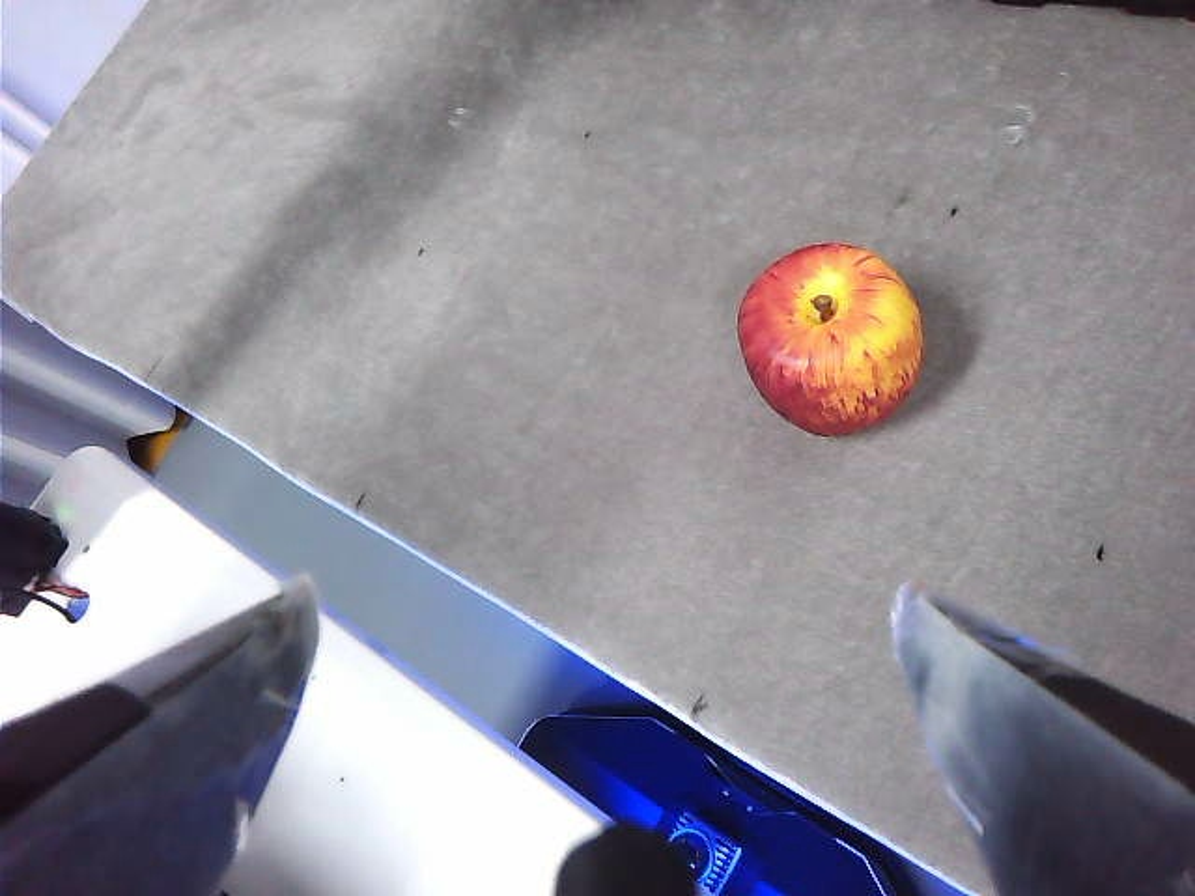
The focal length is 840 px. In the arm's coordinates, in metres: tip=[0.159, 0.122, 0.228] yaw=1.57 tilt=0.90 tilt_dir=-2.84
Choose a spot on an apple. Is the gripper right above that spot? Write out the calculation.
Apple: pixel (831, 336)
Spot straight below the gripper: (813, 767)
Error right in the picture ≈ 0.031 m
Error up in the picture ≈ 0.141 m
Picture right, in the arm's axes = (cos(yaw), sin(yaw)) = (cos(1.57), sin(1.57)) = (0.001, 1.000)
Picture up, in the arm's axes = (-sin(yaw), cos(yaw)) = (-1.000, 0.001)
Move = error right × picture right + error up × picture up = 0.031 × (0.001, 1.000) + 0.141 × (-1.000, 0.001) = (-0.141, 0.031) m
New position = tip + move = (0.159, 0.122) + (-0.141, 0.031) = (0.018, 0.153) m
Length of the move = √((-0.141)² + 0.031²) = 0.144 m
Lined up (within 0.02 m)? 0.144 ≥ 0.02, so no
